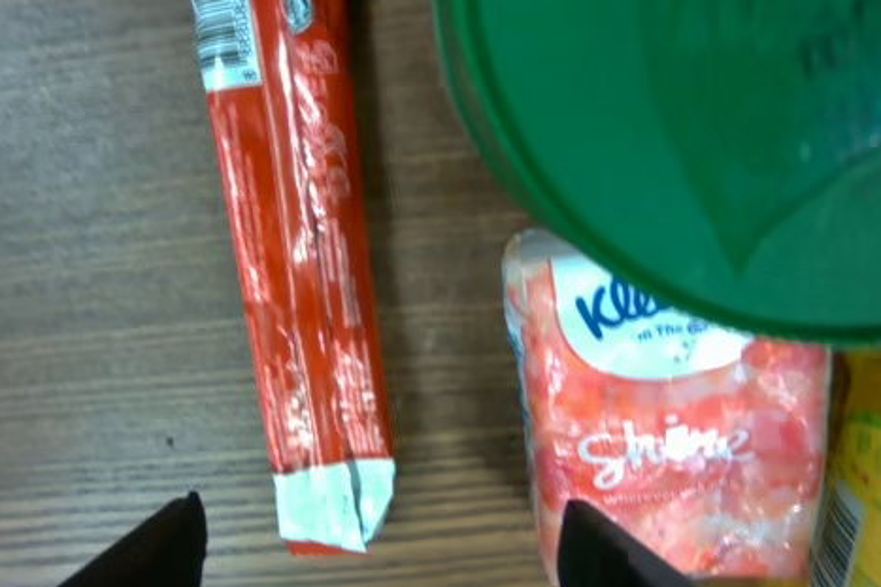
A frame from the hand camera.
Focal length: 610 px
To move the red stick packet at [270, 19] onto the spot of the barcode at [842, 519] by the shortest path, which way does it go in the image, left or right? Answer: Right.
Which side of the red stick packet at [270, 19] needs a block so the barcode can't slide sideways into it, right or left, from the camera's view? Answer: Right.
